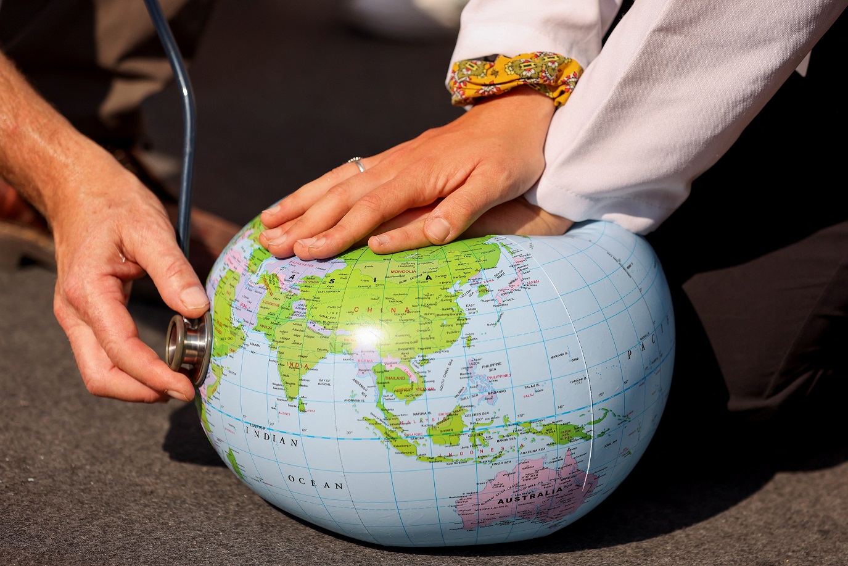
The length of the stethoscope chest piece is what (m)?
0.042

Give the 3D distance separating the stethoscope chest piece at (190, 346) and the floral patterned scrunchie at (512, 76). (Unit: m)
0.273

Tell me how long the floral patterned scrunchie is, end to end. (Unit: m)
0.090

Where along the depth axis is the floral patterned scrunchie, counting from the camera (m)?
0.767

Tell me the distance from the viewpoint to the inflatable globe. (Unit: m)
0.659

